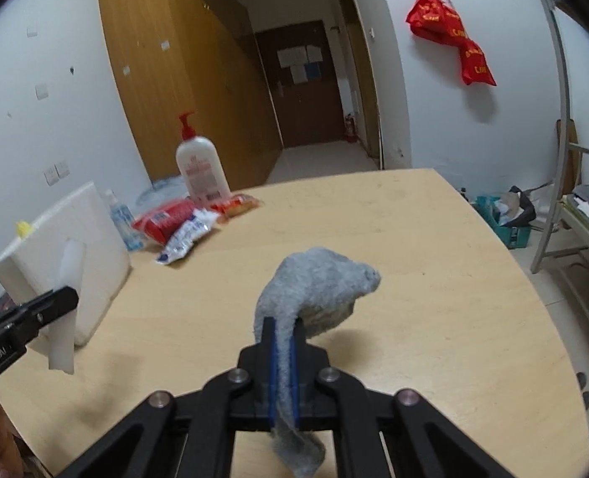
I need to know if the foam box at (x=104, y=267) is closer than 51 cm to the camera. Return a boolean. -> true
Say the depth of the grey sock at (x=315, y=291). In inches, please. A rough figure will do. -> 5 in
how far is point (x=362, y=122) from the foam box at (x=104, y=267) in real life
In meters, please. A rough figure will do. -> 3.19 m
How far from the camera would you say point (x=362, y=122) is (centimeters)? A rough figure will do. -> 288 cm
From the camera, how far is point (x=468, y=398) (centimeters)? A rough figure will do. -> 13 cm
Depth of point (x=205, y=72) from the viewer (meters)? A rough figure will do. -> 1.57 m
